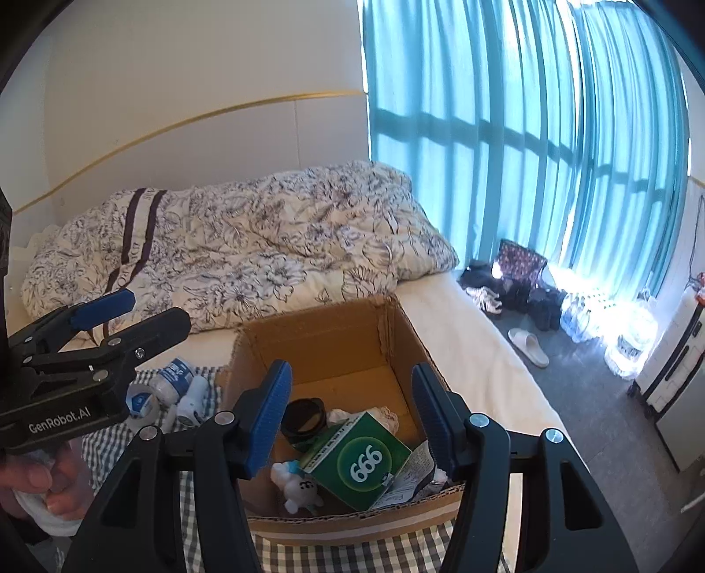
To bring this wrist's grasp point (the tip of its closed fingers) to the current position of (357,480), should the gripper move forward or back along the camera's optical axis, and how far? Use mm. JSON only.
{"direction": "forward", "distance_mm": 89}

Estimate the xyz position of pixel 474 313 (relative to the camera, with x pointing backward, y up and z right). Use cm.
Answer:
(-53.8, -3.6, 26.0)

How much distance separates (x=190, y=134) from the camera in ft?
3.026

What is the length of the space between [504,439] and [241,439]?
8.5cm

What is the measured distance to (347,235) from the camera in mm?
634

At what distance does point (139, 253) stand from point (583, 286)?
8.067ft

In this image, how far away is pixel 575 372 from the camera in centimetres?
101.3

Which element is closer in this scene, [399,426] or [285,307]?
[399,426]

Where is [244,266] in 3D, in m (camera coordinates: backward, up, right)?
(-0.639, 0.073, -0.267)

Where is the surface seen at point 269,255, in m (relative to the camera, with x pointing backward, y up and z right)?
(-0.656, 0.102, -0.209)

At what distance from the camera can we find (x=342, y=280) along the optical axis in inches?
22.05

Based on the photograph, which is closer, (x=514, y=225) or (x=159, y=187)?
(x=159, y=187)

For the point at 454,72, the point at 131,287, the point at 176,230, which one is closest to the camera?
the point at 131,287

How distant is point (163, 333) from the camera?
0.109 m

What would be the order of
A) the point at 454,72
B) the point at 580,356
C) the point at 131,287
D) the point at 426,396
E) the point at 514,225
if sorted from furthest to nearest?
the point at 514,225, the point at 580,356, the point at 454,72, the point at 131,287, the point at 426,396

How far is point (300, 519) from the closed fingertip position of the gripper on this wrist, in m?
0.133

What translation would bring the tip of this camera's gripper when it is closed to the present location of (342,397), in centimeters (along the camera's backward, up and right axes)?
(-27.2, -12.0, -1.7)

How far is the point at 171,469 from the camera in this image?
0.200ft

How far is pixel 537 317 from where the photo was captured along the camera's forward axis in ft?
4.349

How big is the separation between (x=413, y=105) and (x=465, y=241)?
0.854 metres

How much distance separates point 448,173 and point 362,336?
4.029ft

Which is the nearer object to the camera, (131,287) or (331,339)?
(331,339)

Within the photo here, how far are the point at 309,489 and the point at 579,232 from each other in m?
2.210

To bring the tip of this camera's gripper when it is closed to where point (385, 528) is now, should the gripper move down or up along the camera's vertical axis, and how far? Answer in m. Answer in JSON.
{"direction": "down", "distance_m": 0.157}

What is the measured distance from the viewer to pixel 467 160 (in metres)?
1.245

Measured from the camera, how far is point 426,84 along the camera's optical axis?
101.5cm

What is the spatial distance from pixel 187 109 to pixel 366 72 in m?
0.841
